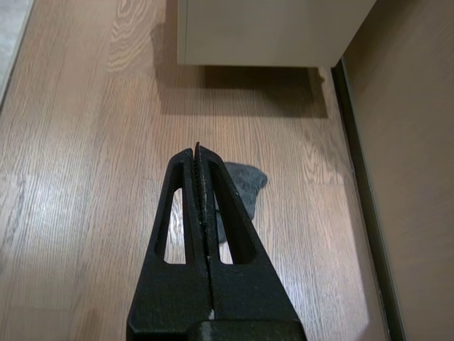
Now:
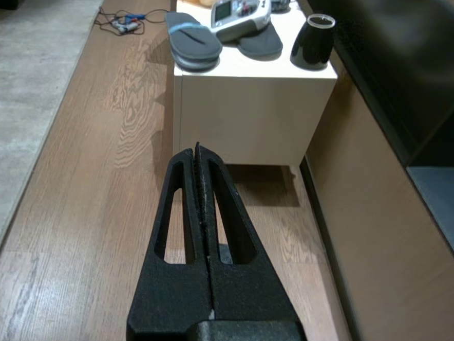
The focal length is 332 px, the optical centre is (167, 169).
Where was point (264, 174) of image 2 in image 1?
[287, 77]
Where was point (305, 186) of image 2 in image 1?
[336, 93]
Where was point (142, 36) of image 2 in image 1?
out of view
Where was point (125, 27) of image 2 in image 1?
out of view
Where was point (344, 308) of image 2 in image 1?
[370, 234]
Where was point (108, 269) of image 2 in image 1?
[104, 193]
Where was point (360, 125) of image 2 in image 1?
[434, 10]
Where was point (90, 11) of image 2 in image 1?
out of view
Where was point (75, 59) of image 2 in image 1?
out of view
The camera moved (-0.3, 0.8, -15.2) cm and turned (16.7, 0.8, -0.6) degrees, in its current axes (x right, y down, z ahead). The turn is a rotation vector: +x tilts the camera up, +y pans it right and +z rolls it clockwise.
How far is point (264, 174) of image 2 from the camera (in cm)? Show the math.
Same point in image 1: (287, 77)
Lens distortion: small
Corrected for the turn = (287, 77) rotated by (-16.7, -0.8, 0.6) degrees = (278, 177)
Disparity in x = 278 - 264 = 14 px
Pixels from centre = 278 - 167 = 111 px
Depth = (focal length * move right - pixels from centre * move ahead) / disparity = (332 * (-0.3) - 111 * (-15.2)) / 14 = (-99.6 - (-1687.2)) / 14 = 1587.6 / 14 = 113.4 cm
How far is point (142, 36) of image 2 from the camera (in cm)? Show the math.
Same point in image 1: out of view, so can't triangulate
Depth by eye ≈ 173.3 cm
